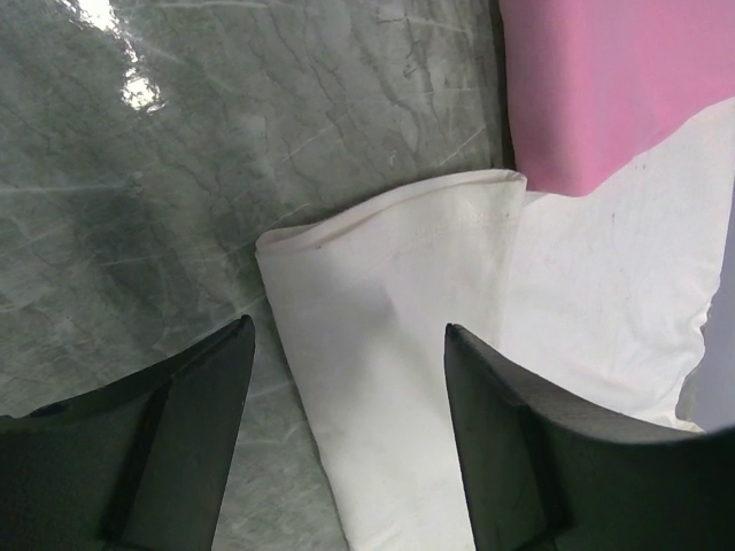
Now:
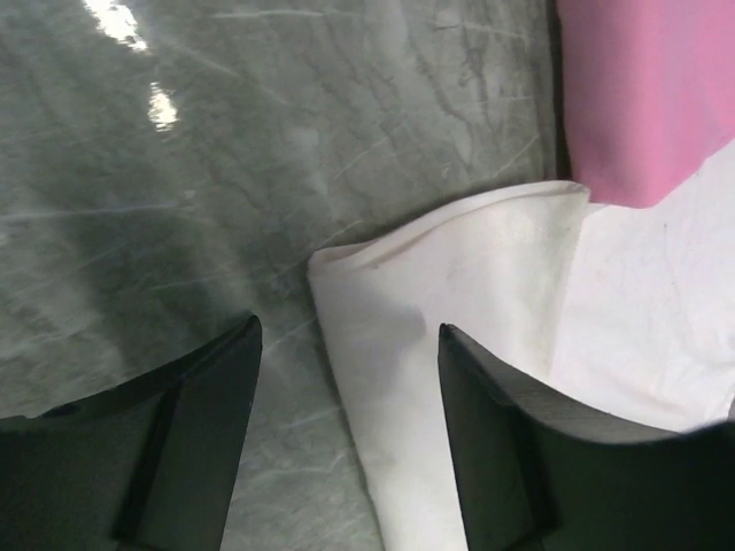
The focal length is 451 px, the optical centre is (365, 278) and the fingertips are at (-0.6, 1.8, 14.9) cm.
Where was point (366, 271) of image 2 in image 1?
[313, 251]
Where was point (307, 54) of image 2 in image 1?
[252, 44]
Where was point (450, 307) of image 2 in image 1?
[395, 286]
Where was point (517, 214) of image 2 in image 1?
[460, 200]
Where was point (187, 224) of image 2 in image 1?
[136, 204]
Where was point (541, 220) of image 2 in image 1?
[482, 207]
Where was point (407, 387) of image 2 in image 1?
[355, 362]
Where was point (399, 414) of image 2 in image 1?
[347, 388]
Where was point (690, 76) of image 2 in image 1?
[623, 74]
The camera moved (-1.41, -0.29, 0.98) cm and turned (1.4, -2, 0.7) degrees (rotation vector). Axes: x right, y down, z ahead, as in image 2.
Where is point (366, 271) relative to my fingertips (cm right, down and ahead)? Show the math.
Match in image 1: (313, 251)
Lens distortion: small
Without the rotation = (313, 251) rotated by (-1.4, 2, -0.7) degrees = (329, 263)
Disparity in x = 329 - 366 = -37 px
Pixels from centre = 329 - 365 = -36 px
Depth = (focal length * move right - pixels from centre * move ahead) / disparity = (451 * (-1.41) - (-36) * 0.98) / (-37) = (-635.91 - (-35.28)) / (-37) = -600.63 / (-37) = 16.2 cm
Right of the camera = (x - centre x) * depth / focal length = (366 - 365) * 16.2 / 451 = 0.0 cm
Down from the camera = (y - centre y) * depth / focal length = (271 - 278) * 16.2 / 451 = -0.3 cm
From the fingertips = (right, down, depth) - fingertips = (0.0, -0.3, 16.2) - (-0.6, 1.8, 14.9) = (0.6, -2.1, 1.3) cm
Between the fingers? no
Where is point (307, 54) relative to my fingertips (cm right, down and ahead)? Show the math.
Match in image 1: (252, 44)
Lens distortion: small
Without the rotation = (252, 44) rotated by (-1.4, 2, -0.7) degrees = (267, 61)
Disparity in x = 267 - 307 = -40 px
Pixels from centre = 267 - 365 = -98 px
Depth = (focal length * move right - pixels from centre * move ahead) / disparity = (451 * (-1.41) - (-98) * 0.98) / (-40) = (-635.91 - (-96.04)) / (-40) = -539.87 / (-40) = 13.5 cm
Right of the camera = (x - centre x) * depth / focal length = (307 - 365) * 13.5 / 451 = -1.7 cm
Down from the camera = (y - centre y) * depth / focal length = (54 - 278) * 13.5 / 451 = -6.7 cm
From the fingertips = (right, down, depth) - fingertips = (-1.7, -6.7, 13.5) - (-0.6, 1.8, 14.9) = (-1.1, -8.5, -1.4) cm
Between the fingers? no
